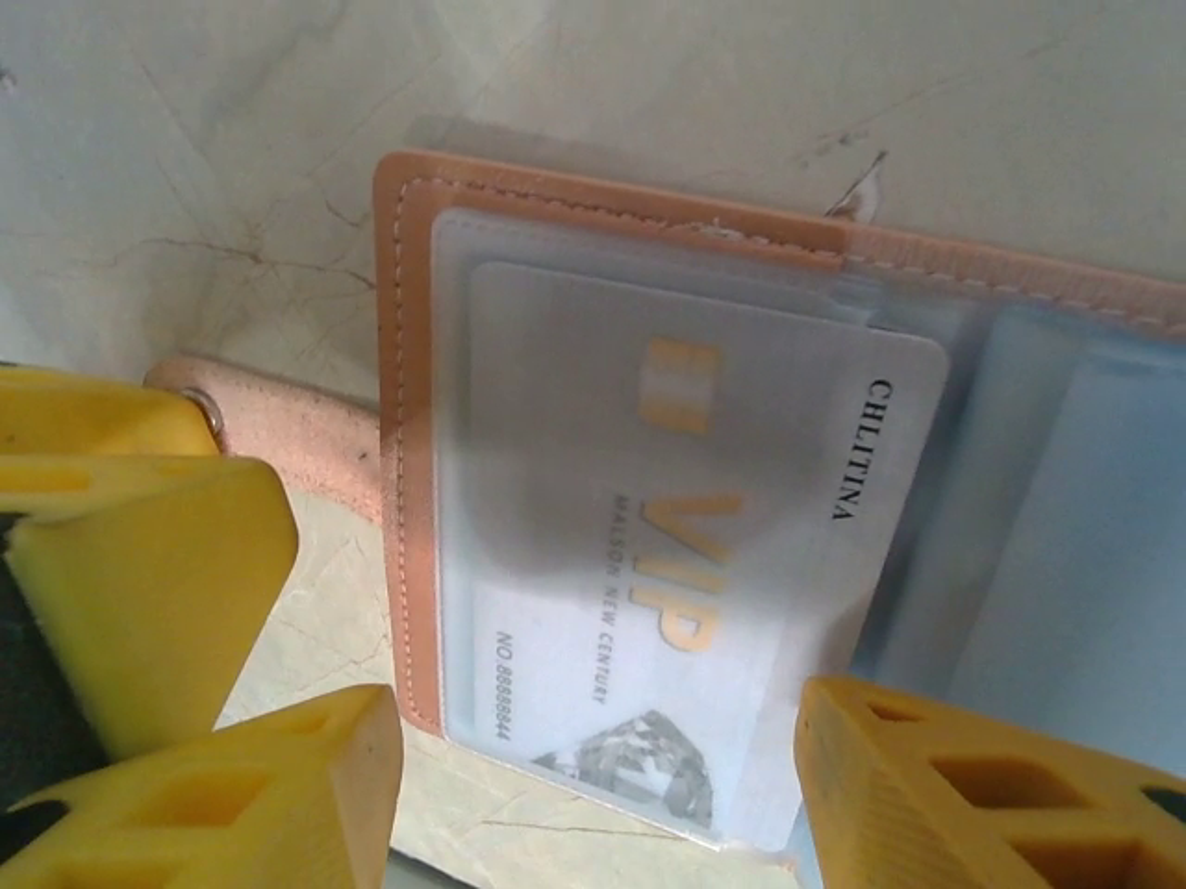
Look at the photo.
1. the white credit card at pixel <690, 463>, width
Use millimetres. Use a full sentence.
In reality, the white credit card at pixel <690, 463> is 56 mm wide.
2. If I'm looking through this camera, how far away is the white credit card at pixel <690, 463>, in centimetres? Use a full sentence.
The white credit card at pixel <690, 463> appears at a camera distance of 8.9 cm.
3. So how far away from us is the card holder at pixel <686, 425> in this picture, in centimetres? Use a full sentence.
Measured from the camera, the card holder at pixel <686, 425> is 8.7 cm away.
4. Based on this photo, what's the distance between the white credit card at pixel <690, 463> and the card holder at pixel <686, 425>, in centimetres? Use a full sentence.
The Euclidean distance from the white credit card at pixel <690, 463> to the card holder at pixel <686, 425> measures 0.5 cm.
